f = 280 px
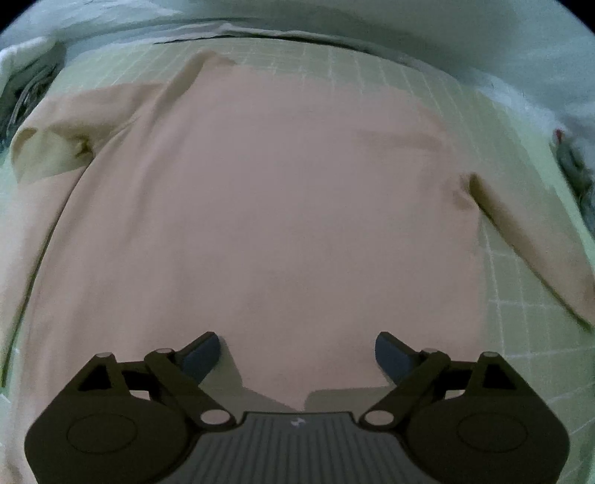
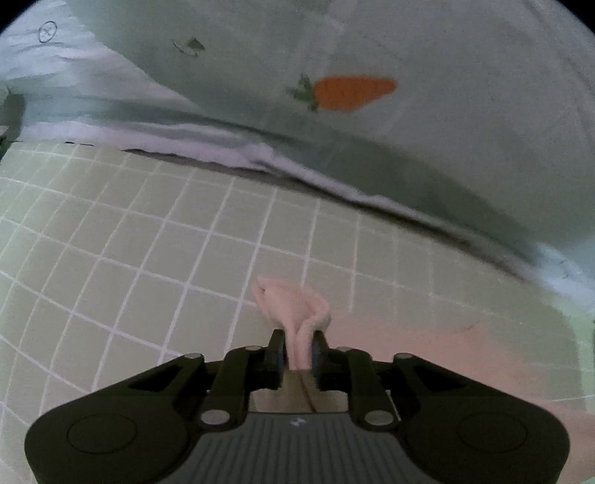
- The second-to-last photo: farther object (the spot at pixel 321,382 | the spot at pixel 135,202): The spot at pixel 135,202
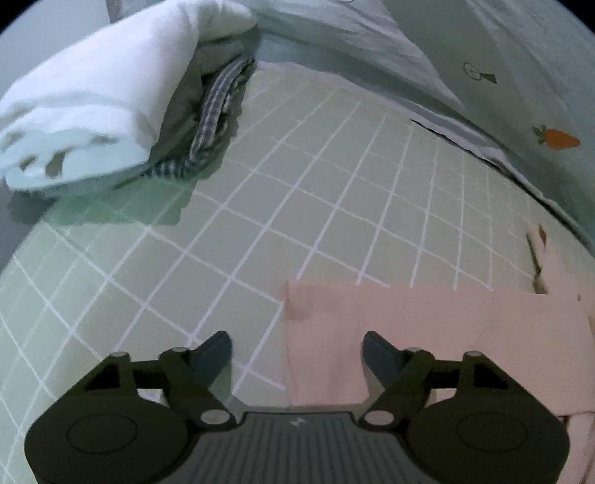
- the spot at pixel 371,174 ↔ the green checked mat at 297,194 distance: 8 cm
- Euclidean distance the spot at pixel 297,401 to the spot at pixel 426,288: 12 cm
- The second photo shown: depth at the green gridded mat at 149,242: 17 cm
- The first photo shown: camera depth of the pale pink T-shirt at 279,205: 19 cm
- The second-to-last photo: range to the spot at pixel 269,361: 9 cm
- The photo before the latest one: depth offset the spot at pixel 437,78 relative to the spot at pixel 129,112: -8 cm
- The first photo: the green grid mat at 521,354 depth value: 17 cm
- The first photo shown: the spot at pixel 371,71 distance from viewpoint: 30 cm
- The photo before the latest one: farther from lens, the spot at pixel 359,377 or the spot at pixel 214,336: The spot at pixel 214,336
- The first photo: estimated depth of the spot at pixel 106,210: 17 cm
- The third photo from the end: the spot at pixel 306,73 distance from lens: 28 cm
